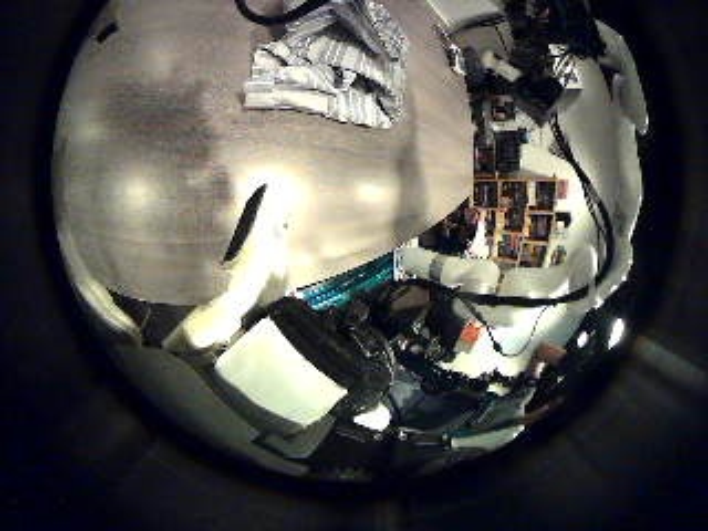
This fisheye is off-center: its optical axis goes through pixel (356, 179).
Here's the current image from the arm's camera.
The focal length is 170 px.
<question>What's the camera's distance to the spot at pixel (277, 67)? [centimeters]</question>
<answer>21.1 centimetres.</answer>
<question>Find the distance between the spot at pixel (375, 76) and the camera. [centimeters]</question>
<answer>26.1 centimetres.</answer>
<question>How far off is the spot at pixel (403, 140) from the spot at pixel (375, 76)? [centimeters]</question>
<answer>19.4 centimetres.</answer>
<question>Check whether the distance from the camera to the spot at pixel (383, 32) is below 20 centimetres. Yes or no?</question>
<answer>No.</answer>
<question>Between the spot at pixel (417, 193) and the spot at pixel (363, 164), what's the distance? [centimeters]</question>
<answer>20.8 centimetres.</answer>
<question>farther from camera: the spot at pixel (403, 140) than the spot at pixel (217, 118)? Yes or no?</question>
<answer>Yes.</answer>
